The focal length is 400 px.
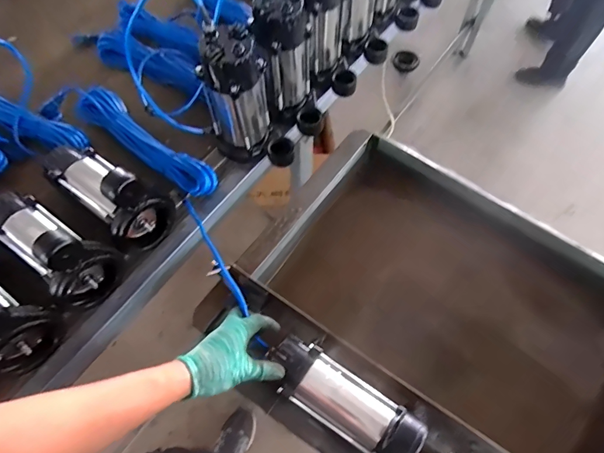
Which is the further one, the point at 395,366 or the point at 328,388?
the point at 395,366

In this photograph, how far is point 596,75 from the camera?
218.6cm

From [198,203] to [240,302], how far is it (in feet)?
0.928

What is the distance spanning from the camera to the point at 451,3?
205.5 cm

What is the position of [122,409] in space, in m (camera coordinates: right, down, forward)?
(-0.195, 0.201, 0.430)

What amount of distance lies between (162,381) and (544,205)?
1.336m

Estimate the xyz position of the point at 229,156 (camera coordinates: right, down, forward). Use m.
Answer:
(-0.149, -0.141, 0.850)

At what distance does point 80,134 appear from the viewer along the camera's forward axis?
0.873 meters

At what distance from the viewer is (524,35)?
7.658 ft

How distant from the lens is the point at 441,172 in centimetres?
85.7

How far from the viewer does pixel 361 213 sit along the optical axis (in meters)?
0.934

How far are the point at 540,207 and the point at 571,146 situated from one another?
101.9cm

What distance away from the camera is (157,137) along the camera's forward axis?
3.406ft

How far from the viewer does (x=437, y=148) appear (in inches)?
82.10

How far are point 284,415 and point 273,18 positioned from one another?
66.1 centimetres

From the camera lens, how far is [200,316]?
2.334ft

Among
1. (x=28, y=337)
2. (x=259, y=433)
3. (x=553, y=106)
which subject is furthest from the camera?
(x=553, y=106)

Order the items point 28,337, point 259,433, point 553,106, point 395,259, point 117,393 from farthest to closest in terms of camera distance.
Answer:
1. point 553,106
2. point 259,433
3. point 395,259
4. point 28,337
5. point 117,393

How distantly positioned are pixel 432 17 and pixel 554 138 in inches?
34.87

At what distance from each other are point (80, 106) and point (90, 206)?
0.778ft

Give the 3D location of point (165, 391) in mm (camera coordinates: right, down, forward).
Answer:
(-160, 195, 462)

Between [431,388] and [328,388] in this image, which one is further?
[431,388]

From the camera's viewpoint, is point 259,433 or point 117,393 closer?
point 117,393
